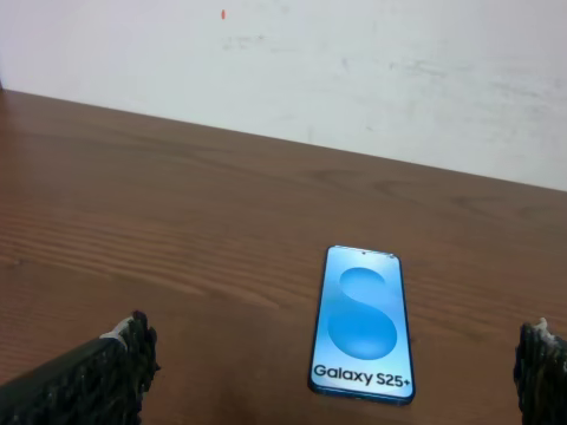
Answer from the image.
**Question:** From the fingertips, how far forward (along the gripper axis) is the phone @ (360, 365)? A rough figure will do.
**Answer:** 13 cm

**Question:** Looking down from my wrist, is the phone @ (360, 365) off to my left? (Y/N)
**Answer:** N

**Question:** How far up or down in the gripper frame must the TCP shift to be aligned with the phone @ (360, 365)? A rough figure will do.
**Answer:** 15 cm down

